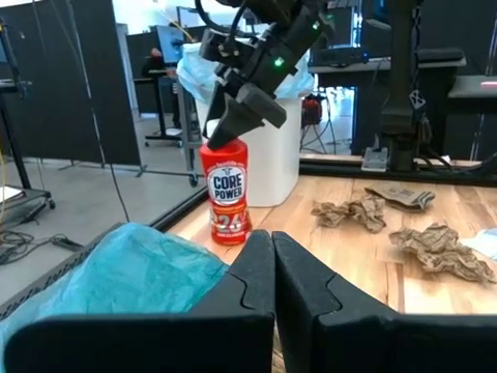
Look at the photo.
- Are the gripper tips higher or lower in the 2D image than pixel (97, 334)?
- higher
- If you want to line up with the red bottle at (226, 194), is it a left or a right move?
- left
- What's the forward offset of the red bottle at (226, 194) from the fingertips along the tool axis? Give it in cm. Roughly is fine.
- 34 cm
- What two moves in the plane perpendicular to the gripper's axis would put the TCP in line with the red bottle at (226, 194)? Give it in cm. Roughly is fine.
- 4 cm to the left / 11 cm down
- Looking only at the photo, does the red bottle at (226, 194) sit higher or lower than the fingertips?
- higher
